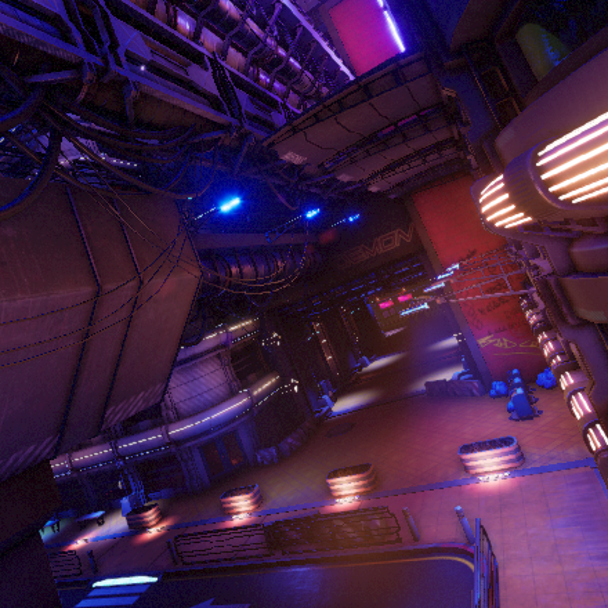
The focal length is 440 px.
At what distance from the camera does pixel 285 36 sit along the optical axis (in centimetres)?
1566

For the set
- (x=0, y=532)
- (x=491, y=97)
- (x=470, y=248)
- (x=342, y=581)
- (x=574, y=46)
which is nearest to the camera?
(x=574, y=46)

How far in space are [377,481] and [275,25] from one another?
1953cm

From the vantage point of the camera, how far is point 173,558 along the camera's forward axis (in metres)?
20.5

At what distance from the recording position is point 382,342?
62.5 metres

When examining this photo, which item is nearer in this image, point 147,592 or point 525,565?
point 525,565

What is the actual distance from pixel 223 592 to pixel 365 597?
6015mm

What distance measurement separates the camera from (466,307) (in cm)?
2746

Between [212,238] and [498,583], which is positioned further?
[212,238]

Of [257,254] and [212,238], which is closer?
[212,238]

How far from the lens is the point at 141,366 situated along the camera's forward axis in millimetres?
13238

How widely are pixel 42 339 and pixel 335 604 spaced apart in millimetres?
12109

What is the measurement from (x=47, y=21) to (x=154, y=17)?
2974 mm

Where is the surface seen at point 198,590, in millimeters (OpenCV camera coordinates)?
(-4299, 11141, 18337)

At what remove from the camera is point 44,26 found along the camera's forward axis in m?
6.93

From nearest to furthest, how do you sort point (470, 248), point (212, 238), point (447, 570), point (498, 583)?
point (498, 583), point (447, 570), point (212, 238), point (470, 248)

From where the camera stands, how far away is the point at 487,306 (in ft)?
88.7

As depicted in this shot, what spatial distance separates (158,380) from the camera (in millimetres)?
14525

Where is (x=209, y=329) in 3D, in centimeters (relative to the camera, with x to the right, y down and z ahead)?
(-650, 158, 2952)

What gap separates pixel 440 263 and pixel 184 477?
21.4m

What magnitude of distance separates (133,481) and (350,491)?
57.5 feet

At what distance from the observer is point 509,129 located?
644 cm

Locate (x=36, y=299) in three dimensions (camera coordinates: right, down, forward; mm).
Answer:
(-5481, -115, 8528)
